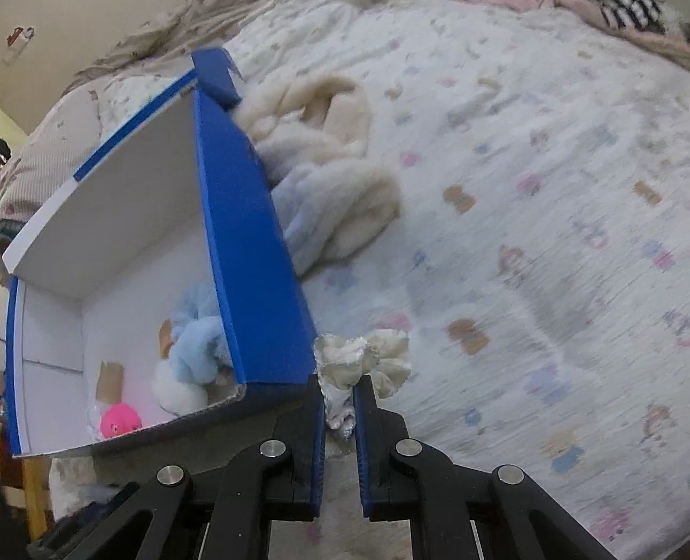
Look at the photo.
Can you see whether the patterned bedspread at x=556, y=210 or the spot at pixel x=365, y=346 is farther from the camera?
Answer:
The patterned bedspread at x=556, y=210.
Say the depth of the cream scrunchie. Give it in inches. No need to be exact.
Answer:
5 inches.
Estimate how far from the lens the light blue plush toy is. Give it in inches. No need to be exact.
Answer:
8 inches.
what is the distance from camera to the spot at pixel x=136, y=470 minus the distance to the spot at pixel x=246, y=489
Give it in inches. No need to be exact.
Answer:
7 inches.
Give the 3D distance separating the spot at pixel x=321, y=346 and the pink toy at x=121, y=421. Give it in inches. No need to be exact.
Answer:
10 inches.
